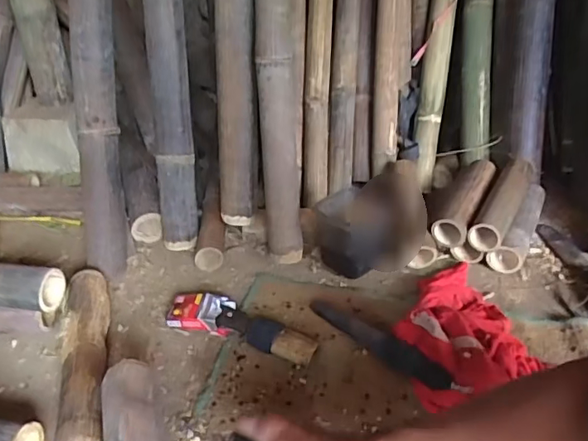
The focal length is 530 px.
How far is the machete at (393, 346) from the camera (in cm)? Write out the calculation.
Endpoints: (310, 304), (462, 390)
Real span ~ 25.8 cm
Span in pixels = sqrt((462 - 310)**2 + (390 - 304)**2) = 175 px
Depth = focal length * real span / span in pixels = 530 * 25.8 / 175 = 78.1 cm
